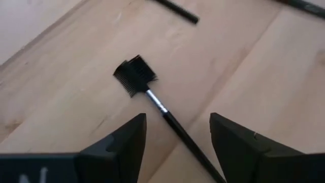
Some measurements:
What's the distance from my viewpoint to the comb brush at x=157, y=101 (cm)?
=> About 12.4cm
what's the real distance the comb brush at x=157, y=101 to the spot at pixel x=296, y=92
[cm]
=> About 11.3cm
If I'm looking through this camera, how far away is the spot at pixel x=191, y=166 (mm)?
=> About 116mm
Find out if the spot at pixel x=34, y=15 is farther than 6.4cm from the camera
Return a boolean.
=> True
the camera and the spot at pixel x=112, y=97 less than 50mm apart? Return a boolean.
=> False
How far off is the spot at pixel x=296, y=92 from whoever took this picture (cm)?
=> About 13.3cm
